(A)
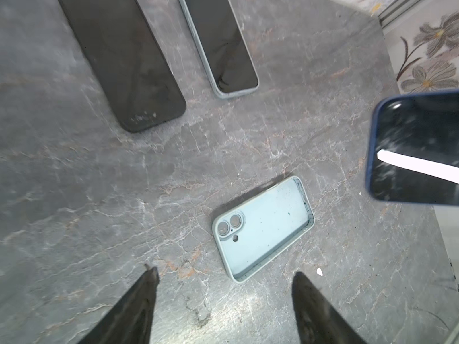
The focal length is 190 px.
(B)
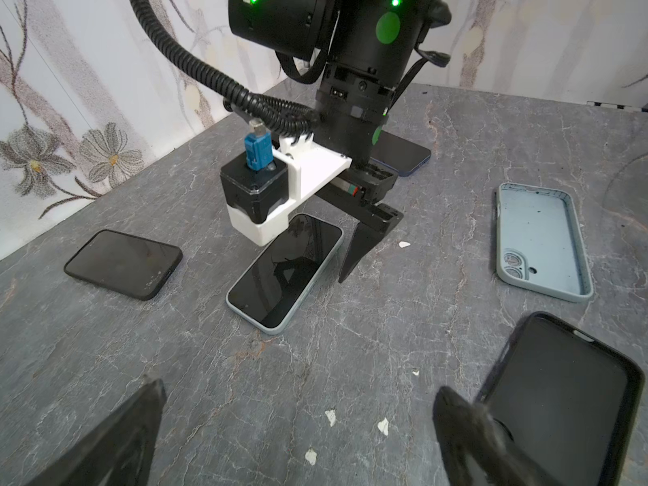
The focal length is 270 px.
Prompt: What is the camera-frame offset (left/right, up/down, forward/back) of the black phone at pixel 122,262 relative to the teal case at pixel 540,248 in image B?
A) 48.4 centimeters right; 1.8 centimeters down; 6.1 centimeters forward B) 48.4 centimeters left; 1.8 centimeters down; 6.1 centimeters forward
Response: B)

